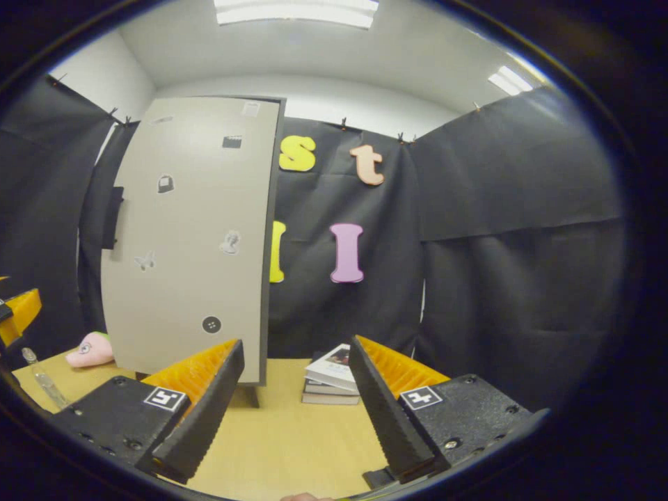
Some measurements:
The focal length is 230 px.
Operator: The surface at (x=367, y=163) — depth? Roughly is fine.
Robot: 1088 mm.
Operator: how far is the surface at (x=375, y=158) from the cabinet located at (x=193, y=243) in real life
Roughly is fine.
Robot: 1064 mm.
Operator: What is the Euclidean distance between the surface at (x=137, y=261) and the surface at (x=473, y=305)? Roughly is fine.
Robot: 1101 mm.
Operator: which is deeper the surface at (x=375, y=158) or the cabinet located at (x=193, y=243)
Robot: The surface at (x=375, y=158).
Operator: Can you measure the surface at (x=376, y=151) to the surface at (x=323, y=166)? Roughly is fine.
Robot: 342 mm.
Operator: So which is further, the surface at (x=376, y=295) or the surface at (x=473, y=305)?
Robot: The surface at (x=376, y=295).
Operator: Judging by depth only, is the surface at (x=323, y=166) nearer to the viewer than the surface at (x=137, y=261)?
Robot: No.
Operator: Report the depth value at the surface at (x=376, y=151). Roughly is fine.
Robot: 1126 mm.
